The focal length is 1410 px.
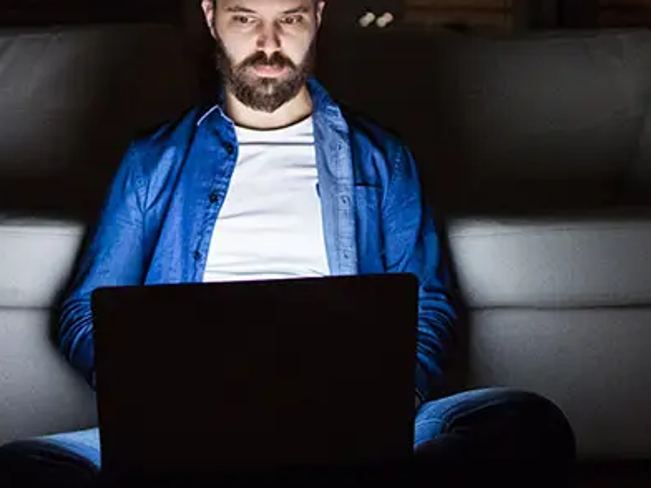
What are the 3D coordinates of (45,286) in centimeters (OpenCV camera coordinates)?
(-44, 7, 220)

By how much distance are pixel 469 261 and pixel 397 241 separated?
1.48 feet

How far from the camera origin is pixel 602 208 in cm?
234

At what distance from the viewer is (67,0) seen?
4.42 m

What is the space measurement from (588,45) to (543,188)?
33 centimetres

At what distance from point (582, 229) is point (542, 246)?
68 mm

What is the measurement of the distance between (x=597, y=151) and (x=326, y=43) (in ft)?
1.95

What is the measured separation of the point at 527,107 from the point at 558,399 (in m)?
0.81

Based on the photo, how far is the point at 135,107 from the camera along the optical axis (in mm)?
2832

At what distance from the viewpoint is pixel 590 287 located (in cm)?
223

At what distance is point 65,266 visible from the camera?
7.26ft

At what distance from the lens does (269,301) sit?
1.36 meters

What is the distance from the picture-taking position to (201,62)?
2.97 metres

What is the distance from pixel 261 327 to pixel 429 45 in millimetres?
1662

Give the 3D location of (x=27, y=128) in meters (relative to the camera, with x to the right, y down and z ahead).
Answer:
(-0.59, -0.23, 2.78)

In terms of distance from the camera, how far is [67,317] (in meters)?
1.75

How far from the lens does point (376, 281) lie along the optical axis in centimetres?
140

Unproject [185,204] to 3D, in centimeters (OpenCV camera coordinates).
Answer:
(-18, -5, 177)
